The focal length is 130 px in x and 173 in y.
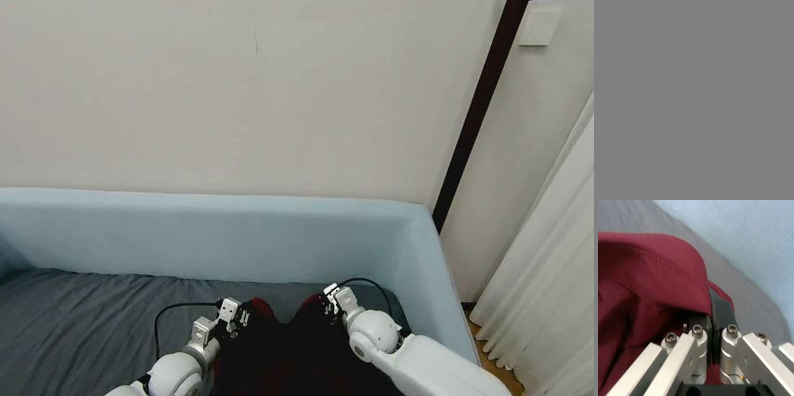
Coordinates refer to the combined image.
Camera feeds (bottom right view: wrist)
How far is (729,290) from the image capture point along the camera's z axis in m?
0.403

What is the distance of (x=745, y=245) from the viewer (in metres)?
0.387

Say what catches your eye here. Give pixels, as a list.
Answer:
- red garment (633, 281)

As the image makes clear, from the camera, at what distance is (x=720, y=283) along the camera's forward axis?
0.402 metres

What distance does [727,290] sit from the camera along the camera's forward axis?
0.400 m

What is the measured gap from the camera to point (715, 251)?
17.16 inches

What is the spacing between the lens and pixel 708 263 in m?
0.418

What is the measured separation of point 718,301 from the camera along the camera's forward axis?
4.67 inches
